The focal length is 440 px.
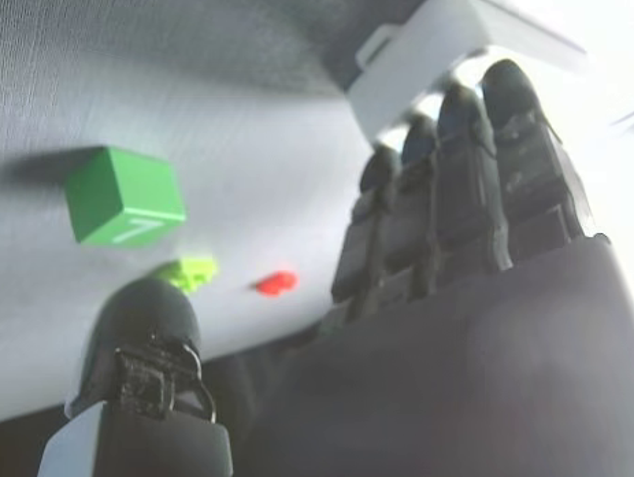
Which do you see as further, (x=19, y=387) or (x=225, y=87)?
(x=19, y=387)

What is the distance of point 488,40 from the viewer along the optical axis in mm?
150

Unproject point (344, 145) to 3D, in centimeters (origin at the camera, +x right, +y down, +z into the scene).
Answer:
(1.5, -5.2, 24.7)

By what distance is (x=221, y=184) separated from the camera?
239mm

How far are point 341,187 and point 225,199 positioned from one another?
0.08m

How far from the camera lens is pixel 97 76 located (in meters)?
0.15

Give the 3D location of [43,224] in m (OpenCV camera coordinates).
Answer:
(-0.123, -0.007, 0.215)

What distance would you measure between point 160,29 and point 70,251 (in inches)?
6.05

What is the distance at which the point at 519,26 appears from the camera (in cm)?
18.2

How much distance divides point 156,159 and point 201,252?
0.13 metres

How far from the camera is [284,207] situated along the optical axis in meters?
0.29

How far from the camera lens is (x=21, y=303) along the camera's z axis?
287 mm

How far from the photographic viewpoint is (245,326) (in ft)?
2.06

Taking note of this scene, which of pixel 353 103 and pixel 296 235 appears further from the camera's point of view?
pixel 296 235

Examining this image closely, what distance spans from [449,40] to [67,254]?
218 mm

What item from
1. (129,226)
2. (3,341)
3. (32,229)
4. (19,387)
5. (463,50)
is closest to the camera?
(463,50)

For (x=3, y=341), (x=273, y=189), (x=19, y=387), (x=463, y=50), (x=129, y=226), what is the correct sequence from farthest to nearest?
1. (x=19, y=387)
2. (x=3, y=341)
3. (x=273, y=189)
4. (x=129, y=226)
5. (x=463, y=50)

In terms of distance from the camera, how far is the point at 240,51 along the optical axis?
15.7 centimetres

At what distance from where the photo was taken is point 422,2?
0.532 ft

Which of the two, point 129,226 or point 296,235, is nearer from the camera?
point 129,226

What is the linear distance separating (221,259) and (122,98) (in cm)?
19.7

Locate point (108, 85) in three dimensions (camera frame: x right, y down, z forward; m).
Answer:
(-0.067, -0.050, 0.151)

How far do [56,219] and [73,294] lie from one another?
0.10 metres
